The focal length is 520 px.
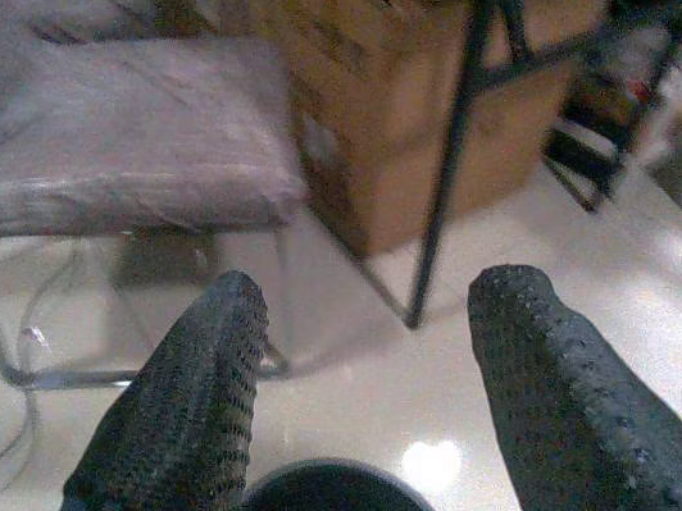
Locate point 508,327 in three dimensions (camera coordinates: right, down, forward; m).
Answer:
(0.027, 0.012, 0.084)

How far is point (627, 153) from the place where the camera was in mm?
1099

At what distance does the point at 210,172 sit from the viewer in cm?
55.7

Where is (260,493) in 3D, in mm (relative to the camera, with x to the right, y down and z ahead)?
(-76, 225, 490)

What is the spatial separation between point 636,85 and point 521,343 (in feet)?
3.930

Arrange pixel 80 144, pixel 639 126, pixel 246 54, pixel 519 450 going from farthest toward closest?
pixel 639 126
pixel 246 54
pixel 80 144
pixel 519 450

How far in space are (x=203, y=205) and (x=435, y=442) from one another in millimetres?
504

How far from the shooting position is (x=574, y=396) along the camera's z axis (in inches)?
2.54

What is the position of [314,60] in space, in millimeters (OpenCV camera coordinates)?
(-45, -330, 885)

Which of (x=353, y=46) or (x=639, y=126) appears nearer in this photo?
(x=353, y=46)

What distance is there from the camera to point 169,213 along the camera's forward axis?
0.553 m

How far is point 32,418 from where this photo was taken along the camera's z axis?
76.3 cm

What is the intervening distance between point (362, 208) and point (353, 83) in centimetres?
22.0

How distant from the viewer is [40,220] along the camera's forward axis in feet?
1.765

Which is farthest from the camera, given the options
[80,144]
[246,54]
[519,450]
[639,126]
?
[639,126]

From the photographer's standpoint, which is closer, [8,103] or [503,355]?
[503,355]

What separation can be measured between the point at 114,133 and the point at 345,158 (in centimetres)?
42.7

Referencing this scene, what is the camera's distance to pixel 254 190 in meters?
0.557

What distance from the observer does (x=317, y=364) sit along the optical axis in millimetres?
860

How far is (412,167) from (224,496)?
0.851 metres

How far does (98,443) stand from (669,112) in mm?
1210

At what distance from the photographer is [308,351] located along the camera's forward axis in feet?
2.867

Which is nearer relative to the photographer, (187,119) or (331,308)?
(187,119)
